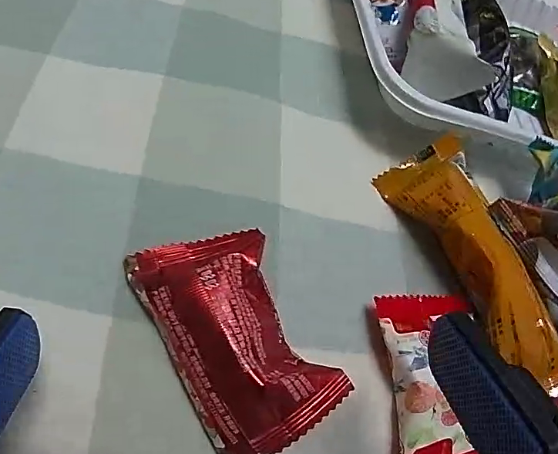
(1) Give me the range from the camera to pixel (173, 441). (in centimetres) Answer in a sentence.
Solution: Measured from the camera, pixel (173, 441) is 14.3 cm away.
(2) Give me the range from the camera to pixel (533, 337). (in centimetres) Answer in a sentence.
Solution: Measured from the camera, pixel (533, 337) is 18.2 cm away.
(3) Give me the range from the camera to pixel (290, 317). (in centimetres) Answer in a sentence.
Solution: Measured from the camera, pixel (290, 317) is 17.9 cm away.
